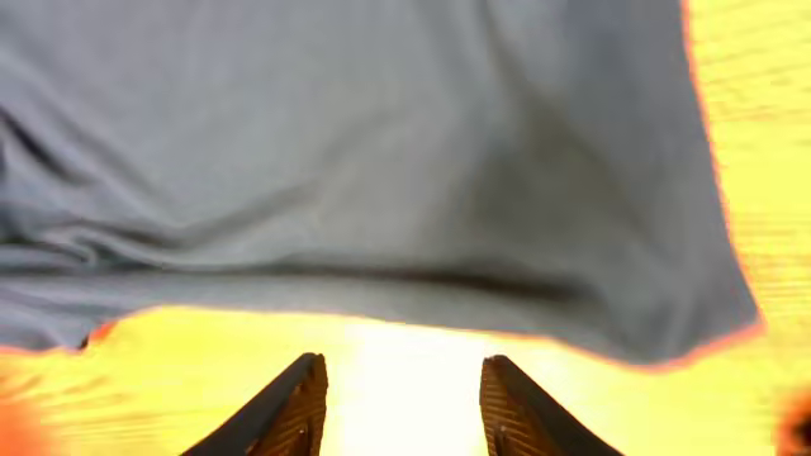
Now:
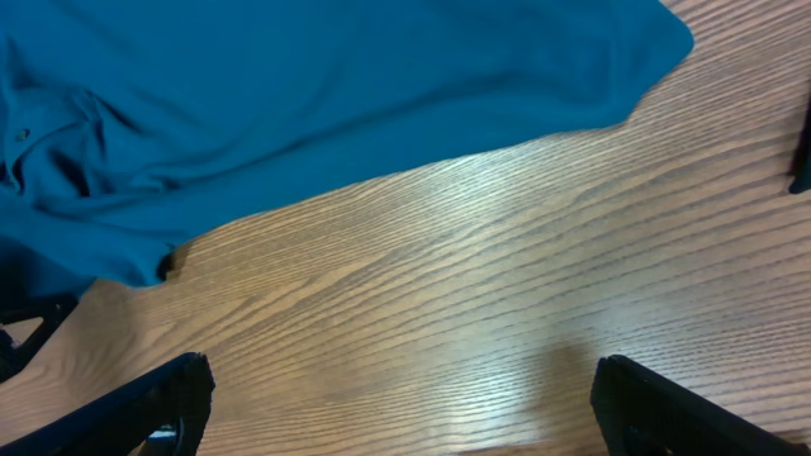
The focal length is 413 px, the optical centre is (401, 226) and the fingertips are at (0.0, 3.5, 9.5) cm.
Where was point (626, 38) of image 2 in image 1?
[691, 296]
